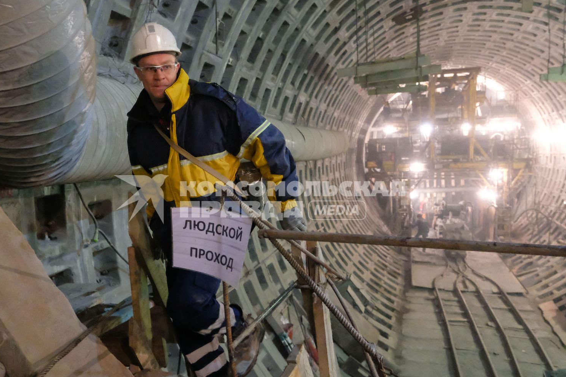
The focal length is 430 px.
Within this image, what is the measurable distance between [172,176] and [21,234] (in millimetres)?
878

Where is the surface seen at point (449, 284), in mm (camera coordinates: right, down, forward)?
(4851, 2830, 12707)

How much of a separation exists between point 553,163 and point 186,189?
20234 mm

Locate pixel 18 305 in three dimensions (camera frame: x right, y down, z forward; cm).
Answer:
(-134, 59, 207)

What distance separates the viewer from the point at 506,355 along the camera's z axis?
8.69 meters

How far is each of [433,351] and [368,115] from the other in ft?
43.7

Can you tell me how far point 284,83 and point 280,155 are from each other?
6848 mm

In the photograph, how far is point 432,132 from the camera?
19043 millimetres

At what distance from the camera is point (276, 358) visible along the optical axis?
19.5 feet

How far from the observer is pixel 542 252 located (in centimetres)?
157

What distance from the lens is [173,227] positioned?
214 centimetres

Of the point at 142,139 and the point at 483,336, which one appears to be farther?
the point at 483,336

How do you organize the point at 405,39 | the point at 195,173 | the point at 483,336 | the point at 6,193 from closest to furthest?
1. the point at 195,173
2. the point at 6,193
3. the point at 483,336
4. the point at 405,39

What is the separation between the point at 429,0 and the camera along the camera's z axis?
1155cm

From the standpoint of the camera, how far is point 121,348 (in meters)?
2.73

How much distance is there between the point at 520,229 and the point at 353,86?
10377mm

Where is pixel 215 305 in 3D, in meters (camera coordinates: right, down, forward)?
(-0.44, 0.76, 2.75)

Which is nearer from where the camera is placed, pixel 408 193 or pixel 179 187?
pixel 179 187

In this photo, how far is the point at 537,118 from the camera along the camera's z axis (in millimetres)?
20578

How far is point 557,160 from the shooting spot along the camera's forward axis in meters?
18.4

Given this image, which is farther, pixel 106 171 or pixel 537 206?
pixel 537 206

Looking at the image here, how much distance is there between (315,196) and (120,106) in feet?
32.4

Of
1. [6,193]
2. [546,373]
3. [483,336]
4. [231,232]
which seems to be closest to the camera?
[231,232]
